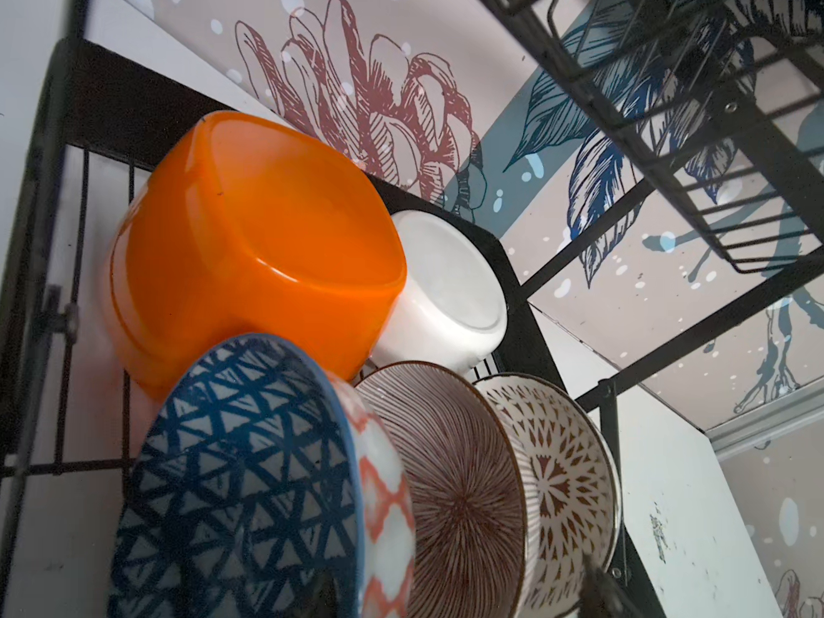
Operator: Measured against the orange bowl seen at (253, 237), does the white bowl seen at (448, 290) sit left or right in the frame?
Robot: right
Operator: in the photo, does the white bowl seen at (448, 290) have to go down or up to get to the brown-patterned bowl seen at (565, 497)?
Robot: down
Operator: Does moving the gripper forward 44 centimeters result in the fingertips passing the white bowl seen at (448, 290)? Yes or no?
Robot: yes
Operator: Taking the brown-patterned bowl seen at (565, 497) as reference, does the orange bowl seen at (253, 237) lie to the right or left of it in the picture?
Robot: left
